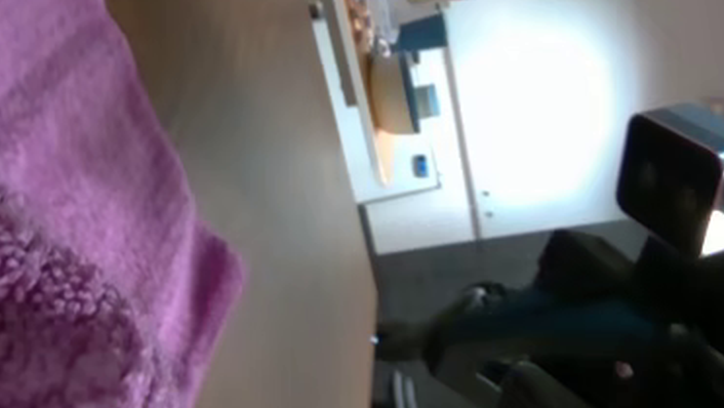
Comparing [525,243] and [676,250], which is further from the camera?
[525,243]

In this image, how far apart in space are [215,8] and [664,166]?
0.321 metres

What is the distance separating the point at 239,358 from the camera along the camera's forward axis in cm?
38.6

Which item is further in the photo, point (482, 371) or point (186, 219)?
point (186, 219)

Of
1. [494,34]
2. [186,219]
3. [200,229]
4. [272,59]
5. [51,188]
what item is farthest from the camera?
[494,34]

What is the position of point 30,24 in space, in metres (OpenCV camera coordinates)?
(-0.121, -0.065, 0.217)

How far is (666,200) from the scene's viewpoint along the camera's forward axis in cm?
22.5

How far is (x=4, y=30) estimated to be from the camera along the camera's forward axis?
20.1 centimetres

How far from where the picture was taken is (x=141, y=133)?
0.290 meters

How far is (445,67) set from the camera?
11.666 feet

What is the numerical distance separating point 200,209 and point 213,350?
8.2 cm

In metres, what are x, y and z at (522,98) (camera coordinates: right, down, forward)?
(0.883, -0.594, 3.595)

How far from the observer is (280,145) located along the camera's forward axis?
0.559 meters

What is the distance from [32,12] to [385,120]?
1.020 m

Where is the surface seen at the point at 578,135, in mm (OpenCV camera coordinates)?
(1203, -389, 3644)

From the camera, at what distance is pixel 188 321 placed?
0.306m

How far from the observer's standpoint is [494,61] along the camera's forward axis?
3.538 meters

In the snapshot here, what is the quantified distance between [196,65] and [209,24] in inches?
2.01

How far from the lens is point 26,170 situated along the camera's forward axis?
0.665ft

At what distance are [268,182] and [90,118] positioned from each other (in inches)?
10.19

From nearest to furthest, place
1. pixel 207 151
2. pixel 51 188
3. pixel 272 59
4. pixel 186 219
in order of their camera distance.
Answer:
1. pixel 51 188
2. pixel 186 219
3. pixel 207 151
4. pixel 272 59

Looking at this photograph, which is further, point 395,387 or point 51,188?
point 395,387

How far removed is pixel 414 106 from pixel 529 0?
248.8 cm
